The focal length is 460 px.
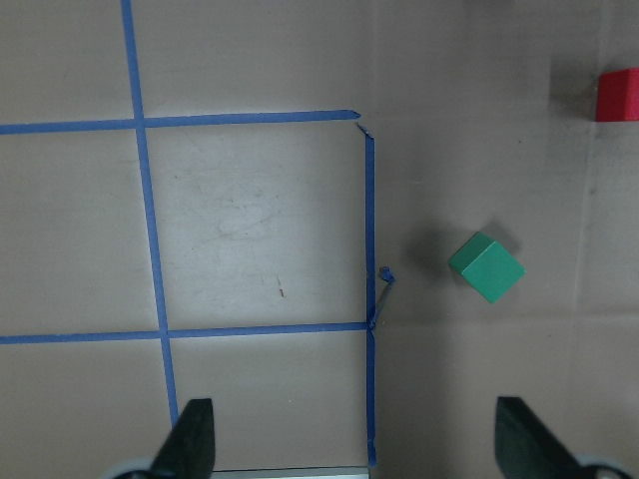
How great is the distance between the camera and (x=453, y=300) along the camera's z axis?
534 mm

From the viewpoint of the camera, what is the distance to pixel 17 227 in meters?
0.504

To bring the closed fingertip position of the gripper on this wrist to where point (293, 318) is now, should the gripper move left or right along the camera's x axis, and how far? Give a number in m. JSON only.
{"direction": "left", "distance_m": 0.046}

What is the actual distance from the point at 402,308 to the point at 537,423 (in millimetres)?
412

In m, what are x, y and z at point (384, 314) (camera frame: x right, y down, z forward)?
(0.073, 0.085, 0.536)

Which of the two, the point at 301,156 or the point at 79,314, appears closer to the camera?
the point at 301,156

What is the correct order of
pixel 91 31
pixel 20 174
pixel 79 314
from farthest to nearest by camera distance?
pixel 79 314 > pixel 20 174 > pixel 91 31

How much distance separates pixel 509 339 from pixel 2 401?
60.9cm

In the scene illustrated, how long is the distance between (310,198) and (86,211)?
0.796 ft

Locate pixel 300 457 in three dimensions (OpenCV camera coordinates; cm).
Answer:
(-2.8, 27.0, 57.8)

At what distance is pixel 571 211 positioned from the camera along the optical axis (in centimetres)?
51.2

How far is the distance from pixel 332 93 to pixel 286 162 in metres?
0.086

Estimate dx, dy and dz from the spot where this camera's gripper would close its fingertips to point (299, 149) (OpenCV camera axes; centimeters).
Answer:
(-3.7, -15.5, 33.0)

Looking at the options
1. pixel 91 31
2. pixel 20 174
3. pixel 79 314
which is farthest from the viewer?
pixel 79 314

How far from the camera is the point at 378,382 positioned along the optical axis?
0.556 metres

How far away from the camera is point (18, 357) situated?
539mm

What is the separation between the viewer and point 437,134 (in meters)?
0.490

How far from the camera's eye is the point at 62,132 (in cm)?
48.1

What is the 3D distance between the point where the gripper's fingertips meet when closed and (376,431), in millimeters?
452

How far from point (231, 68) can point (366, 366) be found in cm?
36.5

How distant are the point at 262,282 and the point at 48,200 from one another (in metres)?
0.246

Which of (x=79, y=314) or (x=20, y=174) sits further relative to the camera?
(x=79, y=314)

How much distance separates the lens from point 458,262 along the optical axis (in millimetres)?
494

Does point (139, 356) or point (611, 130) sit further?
point (139, 356)

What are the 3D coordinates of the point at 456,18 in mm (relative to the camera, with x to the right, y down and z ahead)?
(135, -224, 464)

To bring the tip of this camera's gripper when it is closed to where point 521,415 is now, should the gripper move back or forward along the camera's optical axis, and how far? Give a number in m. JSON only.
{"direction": "back", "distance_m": 0.031}

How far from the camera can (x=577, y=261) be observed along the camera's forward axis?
1.724 feet
